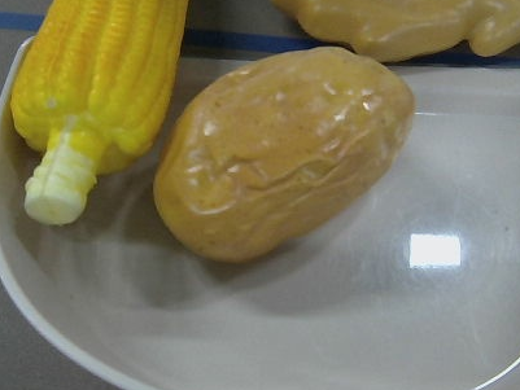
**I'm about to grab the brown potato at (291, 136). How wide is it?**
Maybe 5.9cm.

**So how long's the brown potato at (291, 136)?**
I'd guess 9.1cm.

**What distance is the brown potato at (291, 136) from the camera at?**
It's roughly 19.0cm from the lens.

